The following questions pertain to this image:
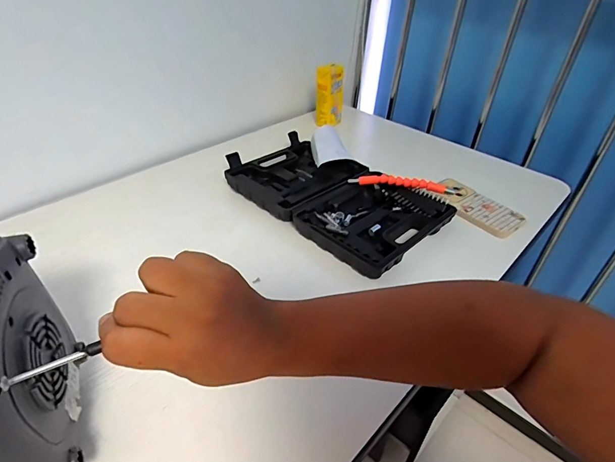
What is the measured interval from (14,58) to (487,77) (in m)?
1.227

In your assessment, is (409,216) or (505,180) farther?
(505,180)

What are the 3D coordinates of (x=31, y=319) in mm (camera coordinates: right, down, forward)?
(-196, 63, 277)

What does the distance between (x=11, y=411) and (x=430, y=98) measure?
1049mm

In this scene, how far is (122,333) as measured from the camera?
0.216 metres

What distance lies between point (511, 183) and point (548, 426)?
27.57 inches

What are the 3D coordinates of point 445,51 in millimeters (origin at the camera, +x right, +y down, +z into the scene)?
(338, -440, 961)

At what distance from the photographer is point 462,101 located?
1.027 metres

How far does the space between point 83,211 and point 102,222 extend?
0.051 metres

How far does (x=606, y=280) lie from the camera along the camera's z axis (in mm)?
1185

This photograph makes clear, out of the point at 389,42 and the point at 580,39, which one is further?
the point at 389,42

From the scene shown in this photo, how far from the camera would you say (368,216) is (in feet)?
2.194

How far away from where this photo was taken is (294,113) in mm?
1256

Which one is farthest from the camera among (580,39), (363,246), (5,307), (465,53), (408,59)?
(408,59)

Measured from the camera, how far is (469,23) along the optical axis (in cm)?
89.4

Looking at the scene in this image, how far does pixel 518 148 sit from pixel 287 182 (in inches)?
28.70

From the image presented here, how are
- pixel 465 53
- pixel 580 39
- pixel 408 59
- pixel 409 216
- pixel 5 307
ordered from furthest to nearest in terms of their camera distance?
1. pixel 408 59
2. pixel 465 53
3. pixel 580 39
4. pixel 409 216
5. pixel 5 307

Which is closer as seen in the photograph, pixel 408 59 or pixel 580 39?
pixel 580 39

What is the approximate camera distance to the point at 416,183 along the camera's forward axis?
2.115 ft

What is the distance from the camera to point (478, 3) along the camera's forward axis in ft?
2.864

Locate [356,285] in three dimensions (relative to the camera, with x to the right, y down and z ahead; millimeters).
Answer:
(70, 77, 553)

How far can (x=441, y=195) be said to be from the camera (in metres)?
0.642

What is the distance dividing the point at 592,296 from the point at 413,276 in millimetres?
824
